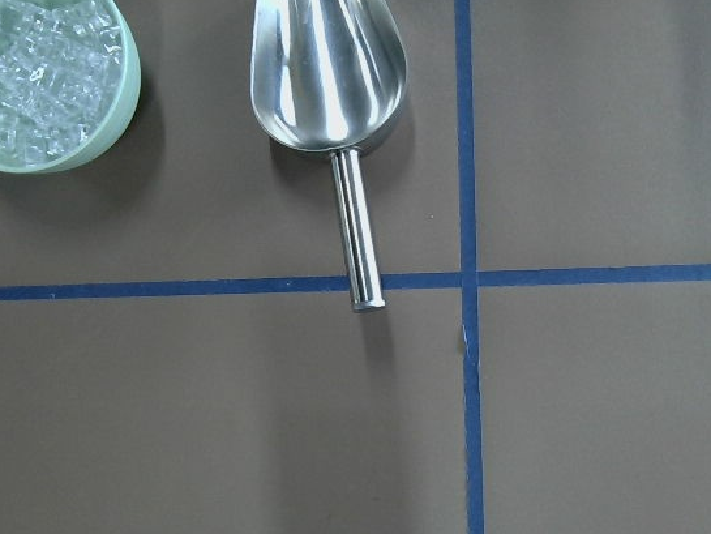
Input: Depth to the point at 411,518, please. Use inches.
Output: 14.9 in
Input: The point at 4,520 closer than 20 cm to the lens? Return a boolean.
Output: false
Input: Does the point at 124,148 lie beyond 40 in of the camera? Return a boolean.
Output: false
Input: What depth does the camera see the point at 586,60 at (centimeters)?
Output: 38.1 cm
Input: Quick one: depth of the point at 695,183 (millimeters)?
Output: 365 mm
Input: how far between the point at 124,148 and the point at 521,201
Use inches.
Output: 10.8 in
